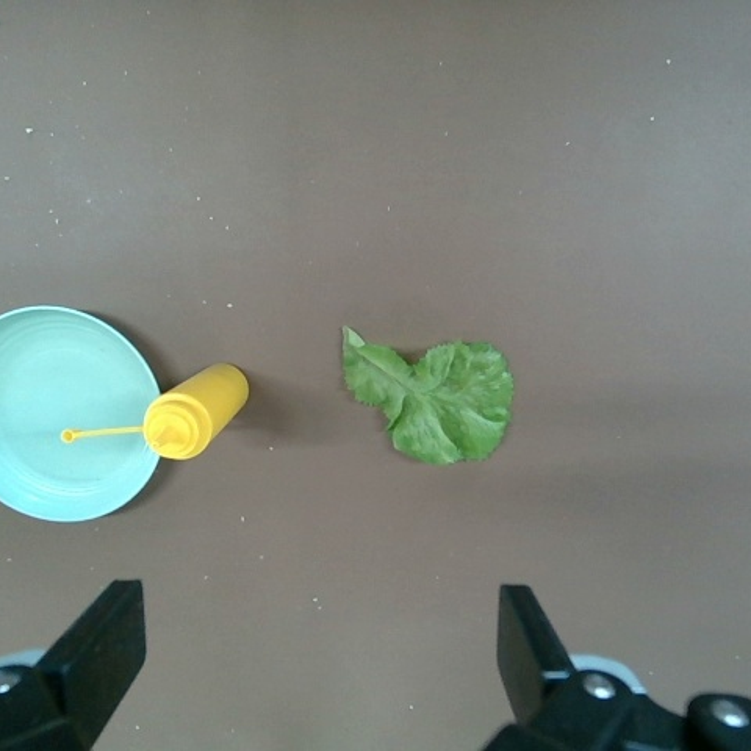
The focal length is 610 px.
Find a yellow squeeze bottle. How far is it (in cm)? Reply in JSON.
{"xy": [194, 412], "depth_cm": 40.7}
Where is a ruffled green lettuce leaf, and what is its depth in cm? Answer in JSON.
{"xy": [432, 399], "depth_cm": 54.3}
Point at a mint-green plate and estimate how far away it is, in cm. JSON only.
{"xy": [53, 413], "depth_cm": 55.7}
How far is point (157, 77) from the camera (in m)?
0.509
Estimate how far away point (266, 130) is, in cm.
51.4
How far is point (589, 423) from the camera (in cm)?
55.3
